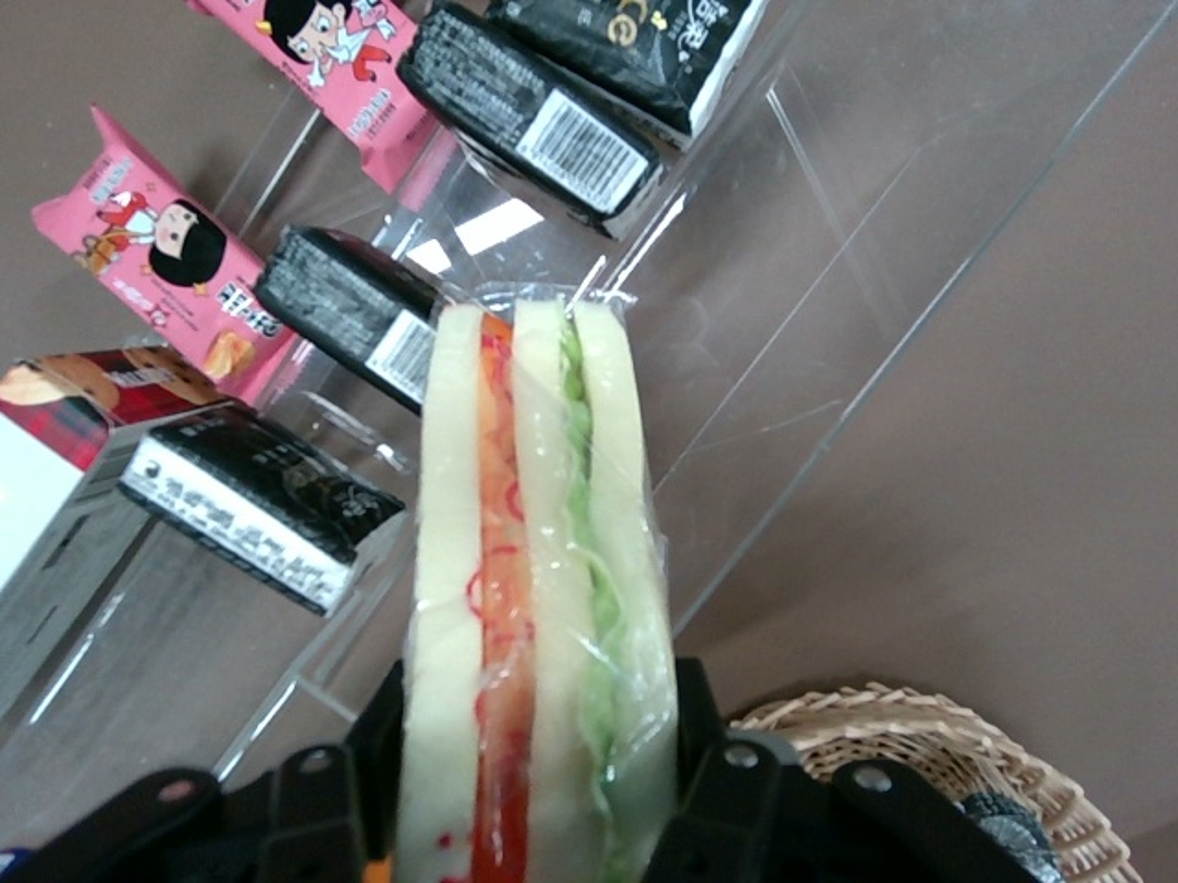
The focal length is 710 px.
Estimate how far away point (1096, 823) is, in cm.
29.2
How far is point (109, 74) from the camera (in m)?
0.327
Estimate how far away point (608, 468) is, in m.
0.156
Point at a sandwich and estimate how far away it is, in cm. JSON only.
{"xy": [542, 716], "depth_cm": 12.4}
